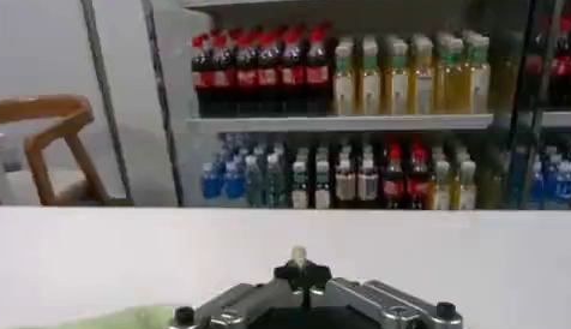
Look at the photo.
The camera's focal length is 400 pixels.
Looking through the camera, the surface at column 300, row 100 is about 121.0 centimeters away.
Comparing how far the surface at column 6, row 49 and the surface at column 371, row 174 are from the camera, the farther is the surface at column 6, row 49.
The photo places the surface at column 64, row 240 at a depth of 44.8 centimeters.
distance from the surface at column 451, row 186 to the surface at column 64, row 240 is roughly 106.1 centimeters
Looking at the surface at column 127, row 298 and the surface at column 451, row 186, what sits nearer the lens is the surface at column 127, row 298.
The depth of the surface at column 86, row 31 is 182.9 centimeters.
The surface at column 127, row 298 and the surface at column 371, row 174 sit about 94.7 centimeters from each other.
